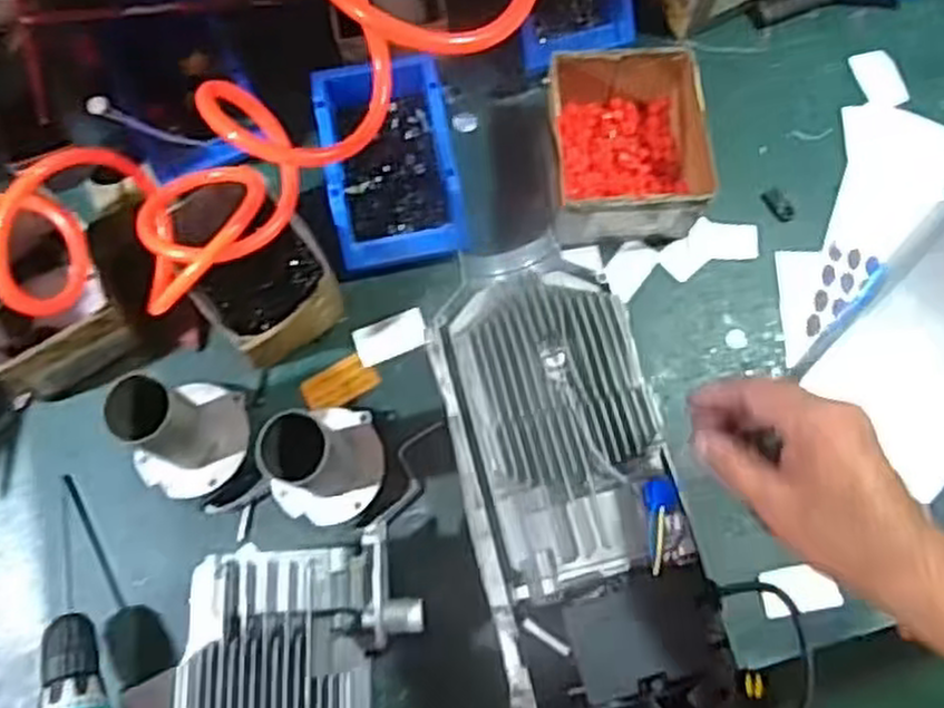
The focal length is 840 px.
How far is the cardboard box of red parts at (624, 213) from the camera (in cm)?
78.3
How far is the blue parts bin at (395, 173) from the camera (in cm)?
78.4
